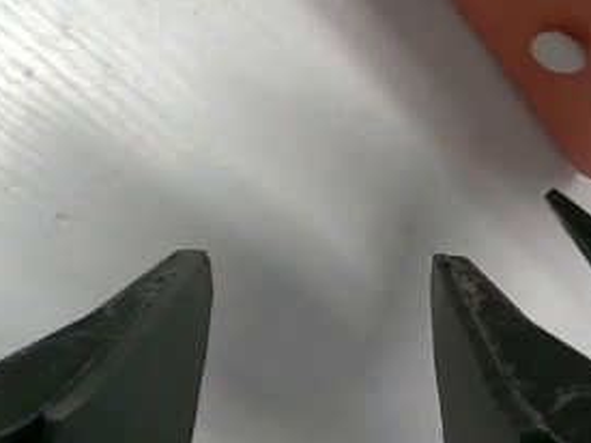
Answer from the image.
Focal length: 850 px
depth of pixel x=71, y=218
Answer: About 25.0 cm.
Pixel x=439, y=48 is further than pixel x=226, y=334 by how much?
Answer: About 5.5 cm.
How far away from the viewer does pixel x=540, y=177 sit?
Answer: About 38.9 cm.
Distance between pixel x=226, y=334 and pixel x=71, y=218 please
Answer: About 6.7 cm.
Any idea how far pixel x=439, y=48 is from pixel x=546, y=20?
Answer: About 4.4 cm.
Estimate depth: pixel x=546, y=20.
Answer: About 32.2 cm.
How much distance separates the camera from pixel x=407, y=293?
Answer: About 33.8 cm.
Measure pixel x=540, y=177 to pixel x=344, y=332, straight line.
Answer: About 13.4 cm.
